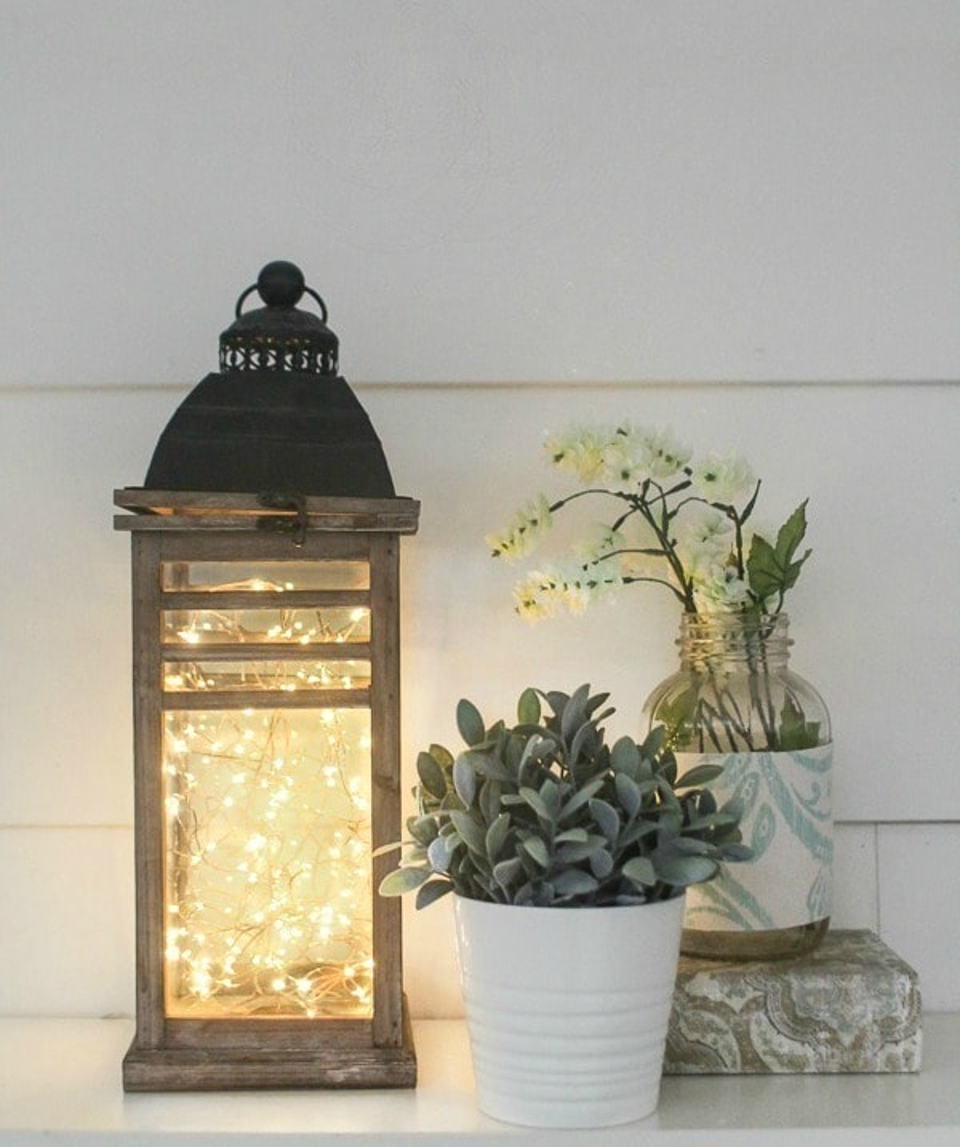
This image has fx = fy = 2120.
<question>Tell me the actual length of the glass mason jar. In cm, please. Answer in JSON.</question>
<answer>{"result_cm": 17.5}</answer>
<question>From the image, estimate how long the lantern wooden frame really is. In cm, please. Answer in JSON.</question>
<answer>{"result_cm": 28.5}</answer>
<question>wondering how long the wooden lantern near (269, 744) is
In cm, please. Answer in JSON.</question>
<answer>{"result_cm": 40.0}</answer>
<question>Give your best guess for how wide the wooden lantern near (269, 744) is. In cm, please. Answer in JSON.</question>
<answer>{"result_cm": 12.8}</answer>
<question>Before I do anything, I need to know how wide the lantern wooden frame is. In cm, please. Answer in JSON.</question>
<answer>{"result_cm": 12.6}</answer>
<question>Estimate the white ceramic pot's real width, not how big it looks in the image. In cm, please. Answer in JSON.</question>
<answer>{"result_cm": 10.1}</answer>
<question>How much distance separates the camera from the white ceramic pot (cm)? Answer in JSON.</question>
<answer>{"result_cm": 97.5}</answer>
